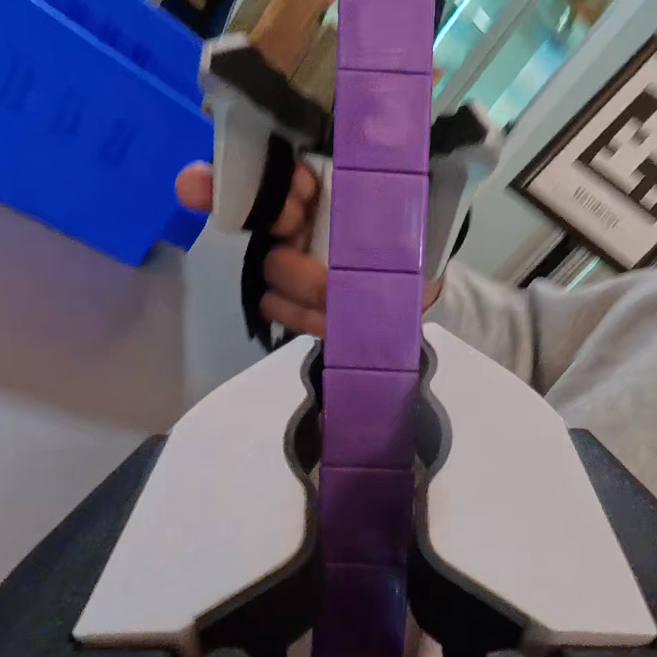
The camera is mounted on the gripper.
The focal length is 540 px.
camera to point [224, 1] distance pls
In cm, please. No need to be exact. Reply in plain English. Approximately 171cm.
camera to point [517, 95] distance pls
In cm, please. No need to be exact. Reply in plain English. Approximately 437cm.
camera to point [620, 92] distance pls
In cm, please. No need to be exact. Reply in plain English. Approximately 81cm.
